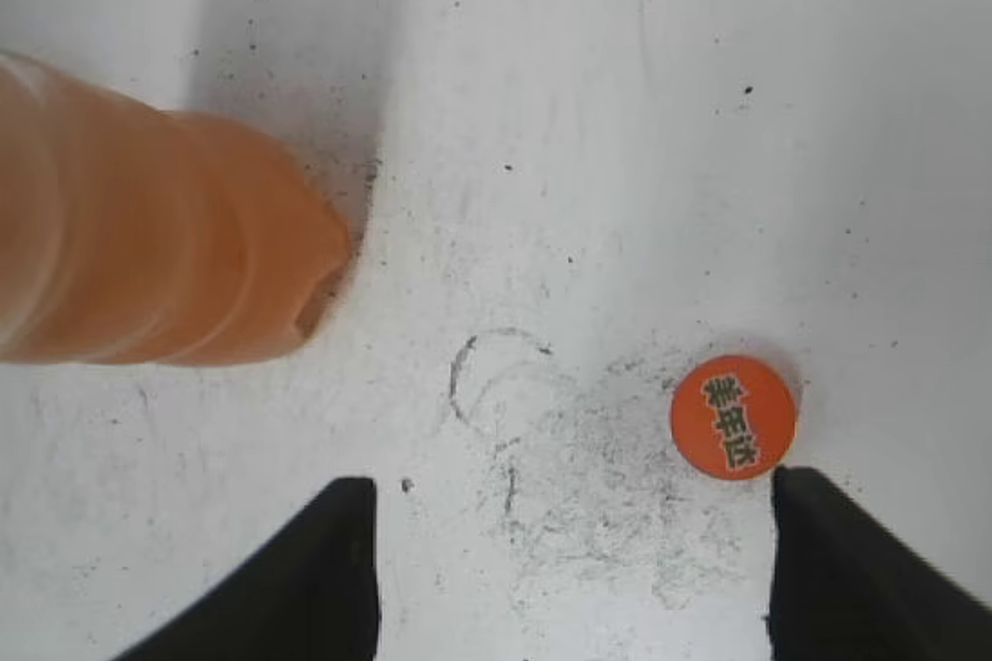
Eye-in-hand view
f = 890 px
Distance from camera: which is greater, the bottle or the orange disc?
The orange disc
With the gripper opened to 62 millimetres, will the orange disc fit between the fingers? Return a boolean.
True
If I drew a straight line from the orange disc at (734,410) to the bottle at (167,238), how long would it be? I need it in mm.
123 millimetres
